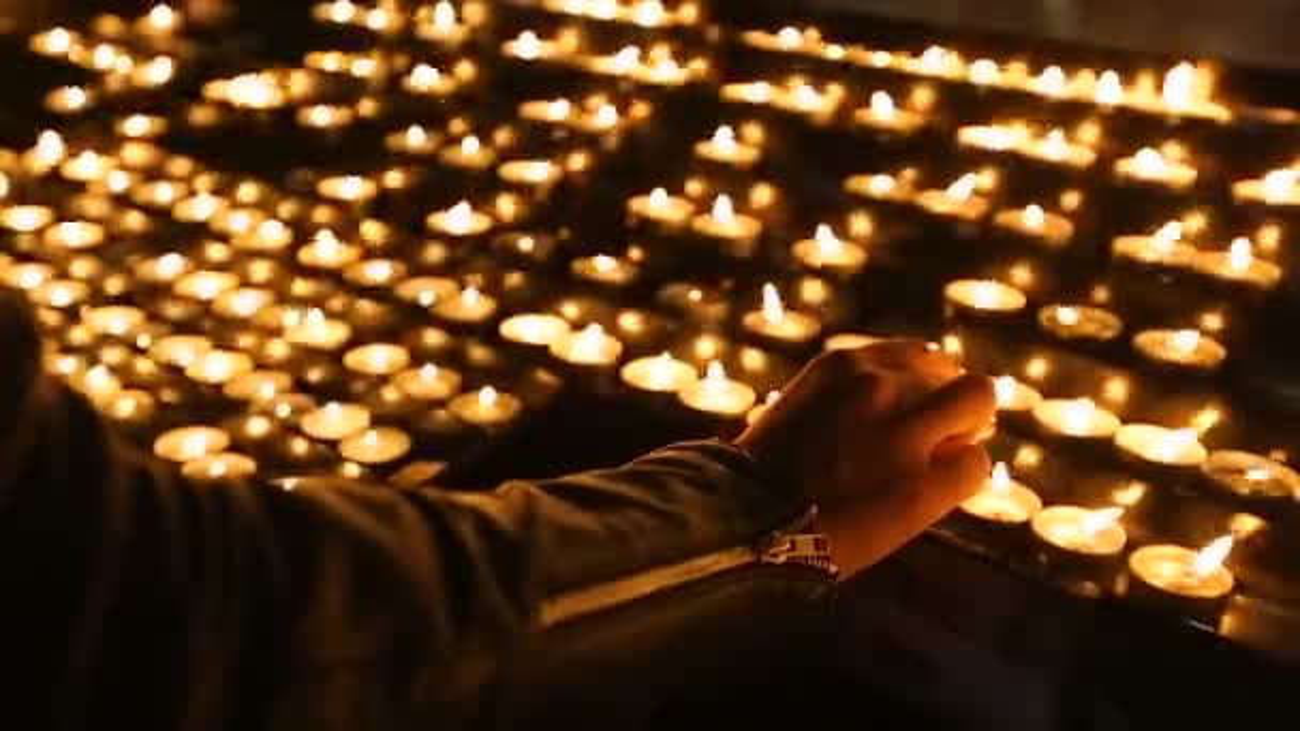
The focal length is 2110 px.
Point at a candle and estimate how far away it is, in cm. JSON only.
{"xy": [1183, 573], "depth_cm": 78.6}
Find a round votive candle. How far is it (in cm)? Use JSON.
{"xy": [1181, 349], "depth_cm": 90.2}
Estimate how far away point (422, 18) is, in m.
1.25
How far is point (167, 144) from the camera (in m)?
1.28
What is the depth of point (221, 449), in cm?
95.1
